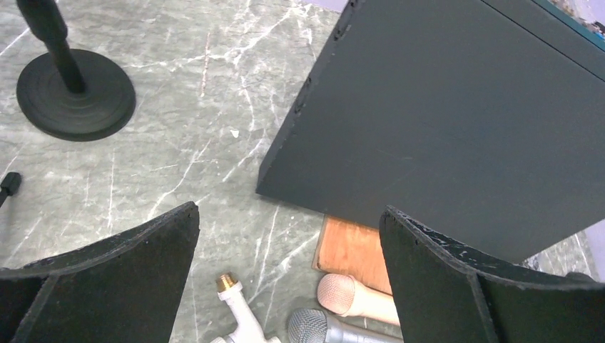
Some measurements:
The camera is 38.2 centimeters above the table.
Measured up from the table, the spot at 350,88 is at 18.4 centimeters.
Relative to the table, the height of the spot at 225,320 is 0.0 centimeters.
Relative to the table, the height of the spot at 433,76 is 22.1 centimeters.
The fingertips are 24.4 centimeters off the table.
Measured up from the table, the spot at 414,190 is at 10.9 centimeters.
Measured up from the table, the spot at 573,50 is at 28.1 centimeters.
